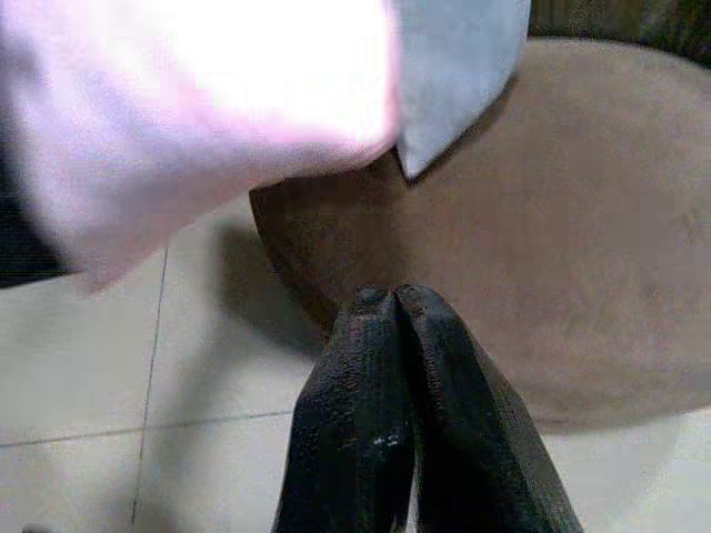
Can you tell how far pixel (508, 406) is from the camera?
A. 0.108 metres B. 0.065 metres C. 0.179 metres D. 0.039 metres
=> B
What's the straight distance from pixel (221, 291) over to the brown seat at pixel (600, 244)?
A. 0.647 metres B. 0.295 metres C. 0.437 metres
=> A
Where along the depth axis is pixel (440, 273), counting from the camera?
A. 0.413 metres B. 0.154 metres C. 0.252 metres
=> A
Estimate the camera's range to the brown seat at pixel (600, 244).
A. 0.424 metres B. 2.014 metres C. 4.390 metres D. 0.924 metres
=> A
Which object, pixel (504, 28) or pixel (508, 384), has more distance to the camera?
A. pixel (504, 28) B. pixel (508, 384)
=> A
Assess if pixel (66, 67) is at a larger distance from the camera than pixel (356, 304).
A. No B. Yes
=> B
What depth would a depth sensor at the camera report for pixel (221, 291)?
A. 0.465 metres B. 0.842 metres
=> B
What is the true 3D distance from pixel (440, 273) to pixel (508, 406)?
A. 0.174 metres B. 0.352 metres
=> B
